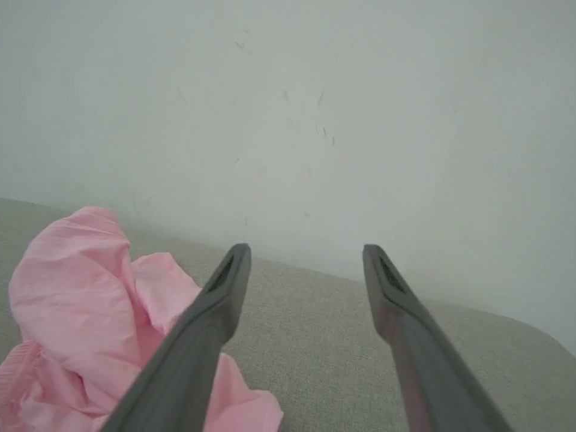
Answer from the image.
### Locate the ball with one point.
Not in this picture

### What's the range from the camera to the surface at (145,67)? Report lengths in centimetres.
58.6

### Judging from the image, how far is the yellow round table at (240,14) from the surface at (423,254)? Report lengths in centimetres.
Yellow round table not found

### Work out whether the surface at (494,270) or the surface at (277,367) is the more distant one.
surface at (494,270)

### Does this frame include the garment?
Yes

